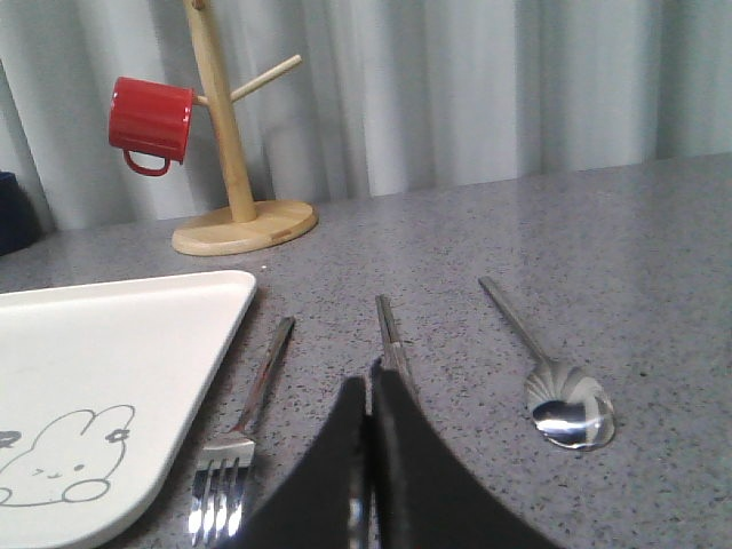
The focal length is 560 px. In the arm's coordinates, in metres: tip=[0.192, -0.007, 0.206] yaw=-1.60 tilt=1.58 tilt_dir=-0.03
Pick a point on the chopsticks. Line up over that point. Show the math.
Chopsticks: pixel (391, 333)
Going straight down, the gripper lands: below the picture
Offset right in the picture ~ 0.002 m
Offset up in the picture ~ 0.214 m
Picture right, in the arm's axes = (cos(yaw), sin(yaw)) = (cos(-1.60), sin(-1.60)) = (-0.029, -1.000)
Picture up, in the arm's axes = (-sin(yaw), cos(yaw)) = (1.000, -0.029)
Move = offset right * picture right + offset up * picture up = 0.002 * (-0.029, -1.000) + 0.214 * (1.000, -0.029) = (0.214, -0.008) m
New position = tip + move = (0.192, -0.007) + (0.214, -0.008) = (0.406, -0.015) m
Distance to move = sqrt(0.214**2 + (-0.008)**2) = 0.214 m
Lined up to begin with (within 0.02 m)? 0.214 >= 0.02, so no
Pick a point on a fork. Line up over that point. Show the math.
Fork: pixel (239, 447)
Going straight down, the gripper lands: below the picture
Offset right in the picture ~ -0.069 m
Offset up in the picture ~ 0.105 m
Picture right, in the arm's axes = (cos(yaw), sin(yaw)) = (cos(-1.60), sin(-1.60)) = (-0.029, -1.000)
Picture up, in the arm's axes = (-sin(yaw), cos(yaw)) = (1.000, -0.029)
Move = offset right * picture right + offset up * picture up = -0.069 * (-0.029, -1.000) + 0.105 * (1.000, -0.029) = (0.107, 0.066) m
New position = tip + move = (0.192, -0.007) + (0.107, 0.066) = (0.299, 0.059) m
Distance to move = sqrt(0.107**2 + 0.066**2) = 0.126 m
Lined up to begin with (within 0.02 m)? 0.126 >= 0.02, so no
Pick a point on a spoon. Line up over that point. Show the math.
Spoon: pixel (555, 389)
Going straight down, the gripper lands: below the picture
Offset right in the picture ~ 0.076 m
Offset up in the picture ~ 0.132 m
Picture right, in the arm's axes = (cos(yaw), sin(yaw)) = (cos(-1.60), sin(-1.60)) = (-0.029, -1.000)
Picture up, in the arm's axes = (-sin(yaw), cos(yaw)) = (1.000, -0.029)
Move = offset right * picture right + offset up * picture up = 0.076 * (-0.029, -1.000) + 0.132 * (1.000, -0.029) = (0.130, -0.080) m
New position = tip + move = (0.192, -0.007) + (0.130, -0.080) = (0.322, -0.087) m
Distance to move = sqrt(0.130**2 + (-0.080)**2) = 0.153 m
Lined up to begin with (within 0.02 m)? 0.153 >= 0.02, so no
